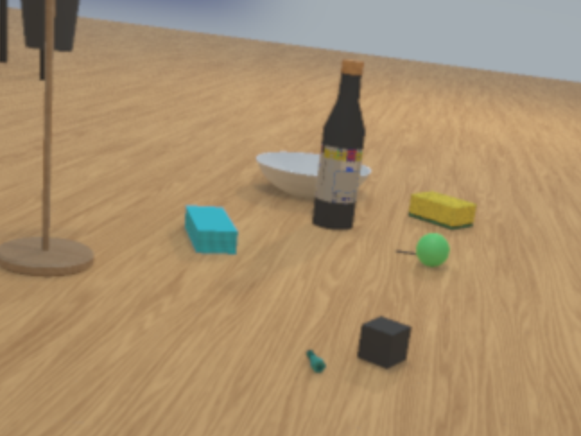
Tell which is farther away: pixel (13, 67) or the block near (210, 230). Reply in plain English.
Farther: pixel (13, 67)

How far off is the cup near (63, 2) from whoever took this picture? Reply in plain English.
Depth: 1.012 meters.

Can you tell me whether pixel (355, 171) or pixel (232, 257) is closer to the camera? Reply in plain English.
Pixel (232, 257), by the look of it.

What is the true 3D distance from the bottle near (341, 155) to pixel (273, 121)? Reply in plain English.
Best guess: 1.015 meters.

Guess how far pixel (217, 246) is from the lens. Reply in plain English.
It's 1.039 meters away.

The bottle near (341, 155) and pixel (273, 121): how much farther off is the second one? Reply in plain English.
0.997 meters.

